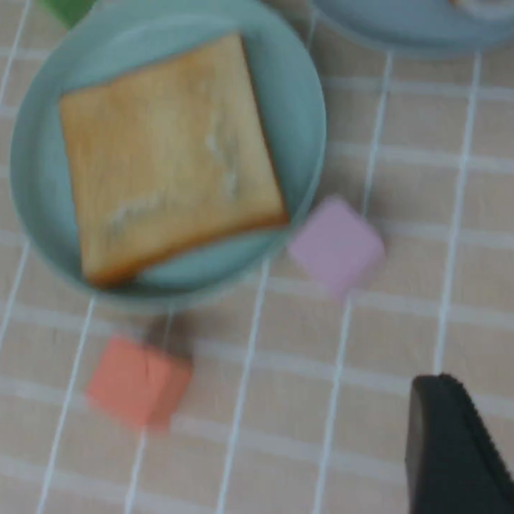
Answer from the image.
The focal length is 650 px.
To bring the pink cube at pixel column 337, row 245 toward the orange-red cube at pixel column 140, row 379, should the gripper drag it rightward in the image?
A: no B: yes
A
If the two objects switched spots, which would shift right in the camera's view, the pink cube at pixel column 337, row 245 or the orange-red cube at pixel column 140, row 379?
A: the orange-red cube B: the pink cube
A
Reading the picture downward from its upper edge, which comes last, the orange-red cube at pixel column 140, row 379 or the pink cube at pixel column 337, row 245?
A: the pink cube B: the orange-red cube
B
